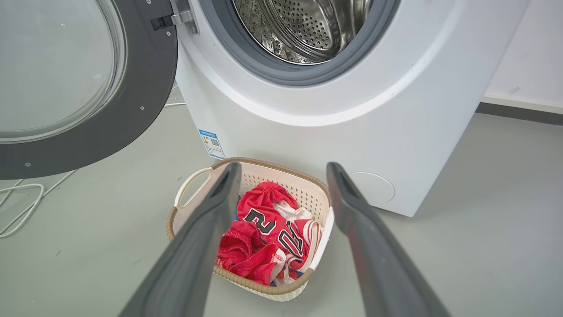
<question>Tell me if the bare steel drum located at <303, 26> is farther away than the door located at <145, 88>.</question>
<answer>yes</answer>
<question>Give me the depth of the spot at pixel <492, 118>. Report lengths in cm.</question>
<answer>77.1</answer>
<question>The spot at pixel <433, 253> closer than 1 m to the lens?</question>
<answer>yes</answer>
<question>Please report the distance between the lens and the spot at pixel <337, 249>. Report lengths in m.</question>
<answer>0.492</answer>
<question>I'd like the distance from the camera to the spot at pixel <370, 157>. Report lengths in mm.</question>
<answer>436</answer>
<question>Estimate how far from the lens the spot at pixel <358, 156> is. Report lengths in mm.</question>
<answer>447</answer>
